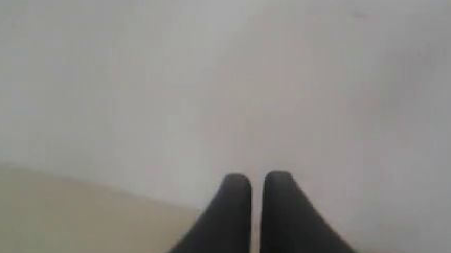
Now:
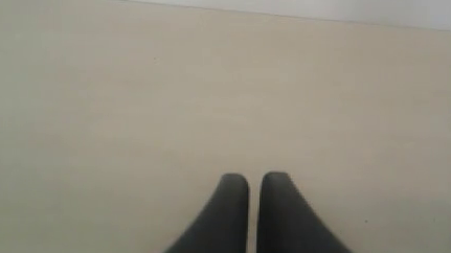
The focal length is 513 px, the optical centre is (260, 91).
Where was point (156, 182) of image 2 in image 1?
out of view
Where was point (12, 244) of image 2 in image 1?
out of view
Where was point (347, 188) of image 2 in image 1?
out of view
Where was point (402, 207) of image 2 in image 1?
out of view
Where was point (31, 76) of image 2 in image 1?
out of view
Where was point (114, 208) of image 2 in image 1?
out of view
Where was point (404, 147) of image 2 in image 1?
out of view
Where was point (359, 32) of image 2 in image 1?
out of view
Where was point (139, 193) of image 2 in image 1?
out of view
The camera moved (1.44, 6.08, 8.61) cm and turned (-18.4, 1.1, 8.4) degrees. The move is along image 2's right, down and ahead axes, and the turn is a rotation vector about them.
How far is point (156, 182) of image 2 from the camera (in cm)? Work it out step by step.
Same point in image 1: out of view, so can't triangulate
Depth by eye ≈ 40.7 cm
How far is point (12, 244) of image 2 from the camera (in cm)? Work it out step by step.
Same point in image 1: out of view, so can't triangulate
Depth by eye ≈ 34.4 cm
